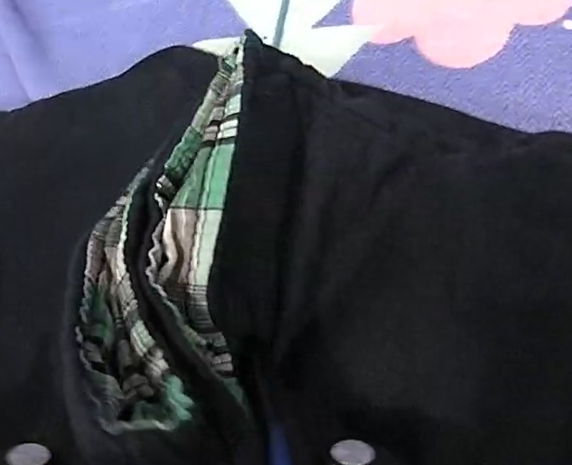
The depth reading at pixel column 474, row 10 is 17.6 cm.
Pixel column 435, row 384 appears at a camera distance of 10.8 cm.
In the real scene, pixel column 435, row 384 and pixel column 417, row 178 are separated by 4.9 cm, point to point.
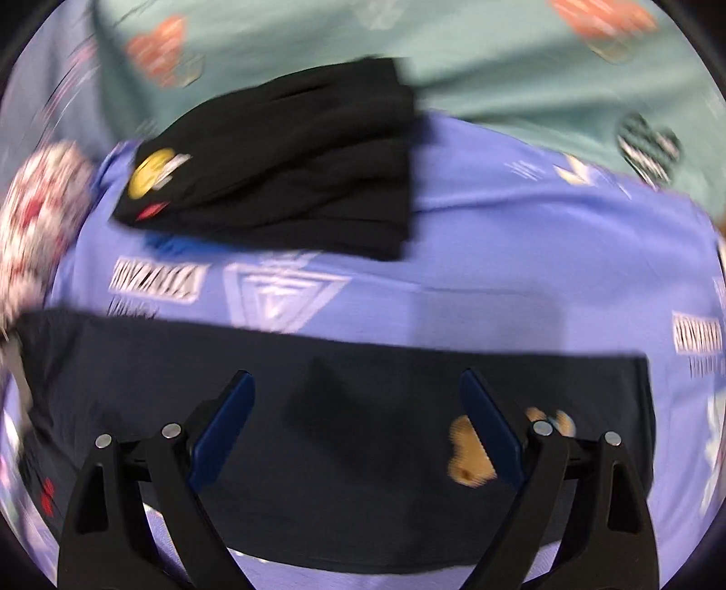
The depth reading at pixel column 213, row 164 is 17.2 cm.
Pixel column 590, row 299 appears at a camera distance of 16.5 cm.
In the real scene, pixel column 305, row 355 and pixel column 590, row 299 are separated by 22.0 cm, point to point.
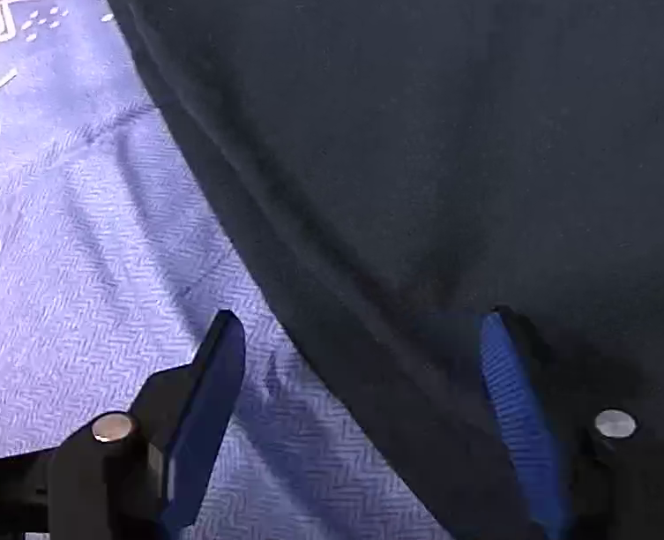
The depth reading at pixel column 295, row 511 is 12.0 cm.
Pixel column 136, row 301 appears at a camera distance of 15.0 cm.
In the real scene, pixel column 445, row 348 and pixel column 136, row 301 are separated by 8.7 cm, point to point.
